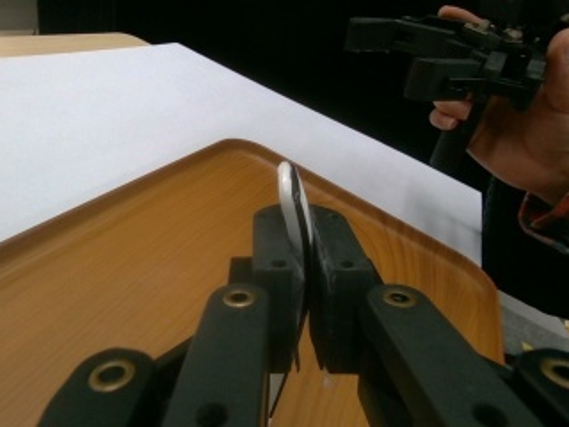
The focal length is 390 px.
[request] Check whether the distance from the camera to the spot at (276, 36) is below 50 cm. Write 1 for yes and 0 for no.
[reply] 0
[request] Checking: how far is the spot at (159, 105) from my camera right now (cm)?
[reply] 39.9 cm.
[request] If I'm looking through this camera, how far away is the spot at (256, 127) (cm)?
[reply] 44.0 cm.
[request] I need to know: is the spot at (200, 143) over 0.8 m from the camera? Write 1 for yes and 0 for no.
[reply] 0
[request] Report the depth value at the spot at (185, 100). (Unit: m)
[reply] 0.433 m.
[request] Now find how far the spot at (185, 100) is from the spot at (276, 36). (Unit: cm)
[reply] 87.3 cm.
